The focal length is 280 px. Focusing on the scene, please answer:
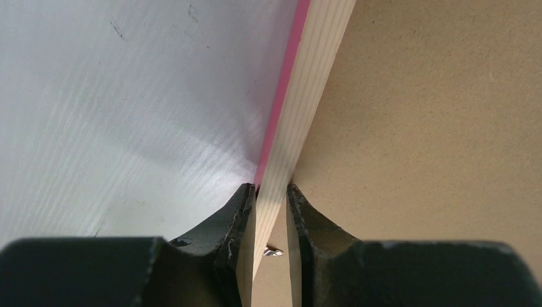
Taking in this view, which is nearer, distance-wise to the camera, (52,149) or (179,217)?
(52,149)

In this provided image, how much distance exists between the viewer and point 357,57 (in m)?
0.114

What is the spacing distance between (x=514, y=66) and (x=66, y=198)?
25.0 cm

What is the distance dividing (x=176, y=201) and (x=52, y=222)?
0.295 feet

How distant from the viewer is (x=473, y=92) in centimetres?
12.7

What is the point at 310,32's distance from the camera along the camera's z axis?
0.343ft

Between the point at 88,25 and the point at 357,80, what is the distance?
112 mm

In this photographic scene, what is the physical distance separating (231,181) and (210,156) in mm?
24

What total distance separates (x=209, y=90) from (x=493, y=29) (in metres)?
0.120

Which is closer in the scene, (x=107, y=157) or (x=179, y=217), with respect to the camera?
(x=107, y=157)

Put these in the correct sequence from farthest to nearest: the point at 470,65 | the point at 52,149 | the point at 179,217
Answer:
the point at 179,217, the point at 52,149, the point at 470,65

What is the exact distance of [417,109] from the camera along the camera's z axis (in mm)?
132

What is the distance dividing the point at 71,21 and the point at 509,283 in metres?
0.146

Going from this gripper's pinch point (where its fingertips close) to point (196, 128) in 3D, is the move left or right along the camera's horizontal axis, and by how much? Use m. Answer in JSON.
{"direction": "left", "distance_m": 0.036}

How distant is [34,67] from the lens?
120 mm

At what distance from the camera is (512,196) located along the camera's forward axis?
7.20 inches

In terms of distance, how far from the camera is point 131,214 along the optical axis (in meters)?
0.189

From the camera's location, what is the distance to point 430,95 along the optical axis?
12.7 centimetres

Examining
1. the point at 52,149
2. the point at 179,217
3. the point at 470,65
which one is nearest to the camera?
the point at 470,65

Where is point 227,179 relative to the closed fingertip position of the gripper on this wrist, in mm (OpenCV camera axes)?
(-24, -2, 22)

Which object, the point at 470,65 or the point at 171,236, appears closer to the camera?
the point at 470,65

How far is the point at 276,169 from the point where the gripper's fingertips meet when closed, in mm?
11

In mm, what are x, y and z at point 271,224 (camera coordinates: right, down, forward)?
(1, 47, 184)

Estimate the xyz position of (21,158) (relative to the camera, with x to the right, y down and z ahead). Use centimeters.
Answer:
(-13.5, 0.3, 15.2)

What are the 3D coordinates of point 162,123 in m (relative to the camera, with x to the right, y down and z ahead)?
(-0.054, -0.015, 0.142)

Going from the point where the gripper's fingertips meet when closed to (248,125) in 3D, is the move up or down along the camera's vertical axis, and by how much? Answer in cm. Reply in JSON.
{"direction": "up", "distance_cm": 3.3}

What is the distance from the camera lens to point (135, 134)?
146 mm
